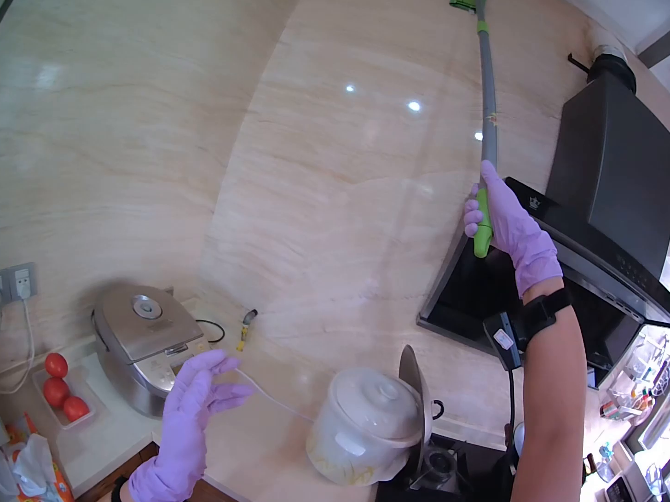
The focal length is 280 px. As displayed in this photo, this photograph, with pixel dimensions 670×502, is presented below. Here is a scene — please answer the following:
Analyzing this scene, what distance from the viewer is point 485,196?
330 mm

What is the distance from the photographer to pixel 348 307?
3.084ft

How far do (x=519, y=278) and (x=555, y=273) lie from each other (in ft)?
0.160

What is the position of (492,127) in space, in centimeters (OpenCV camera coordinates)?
(24.8, -19.6, 36.5)

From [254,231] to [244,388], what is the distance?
2.568 feet

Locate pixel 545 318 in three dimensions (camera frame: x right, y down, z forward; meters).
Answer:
(0.217, 0.069, 0.227)

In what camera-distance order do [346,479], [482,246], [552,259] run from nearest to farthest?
[552,259], [482,246], [346,479]

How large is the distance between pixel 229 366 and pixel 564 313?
35.8 cm

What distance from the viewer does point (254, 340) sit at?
3.396 feet

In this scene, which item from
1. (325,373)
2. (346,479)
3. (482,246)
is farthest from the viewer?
(325,373)

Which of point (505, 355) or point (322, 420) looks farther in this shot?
point (322, 420)

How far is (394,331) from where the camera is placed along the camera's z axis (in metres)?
0.913

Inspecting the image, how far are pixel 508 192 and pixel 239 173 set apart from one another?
909 mm

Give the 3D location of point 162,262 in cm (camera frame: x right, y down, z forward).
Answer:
(-66.8, 4.3, 95.5)

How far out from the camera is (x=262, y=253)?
3.294ft

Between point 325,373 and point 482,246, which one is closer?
point 482,246

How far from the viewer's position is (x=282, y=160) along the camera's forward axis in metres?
0.937

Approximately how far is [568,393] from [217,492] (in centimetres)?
78.5

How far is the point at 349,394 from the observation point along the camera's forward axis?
0.598 metres

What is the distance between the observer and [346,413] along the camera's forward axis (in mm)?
554

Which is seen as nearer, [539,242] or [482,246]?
[539,242]

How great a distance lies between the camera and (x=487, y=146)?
0.361 m

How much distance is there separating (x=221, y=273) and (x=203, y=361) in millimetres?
883
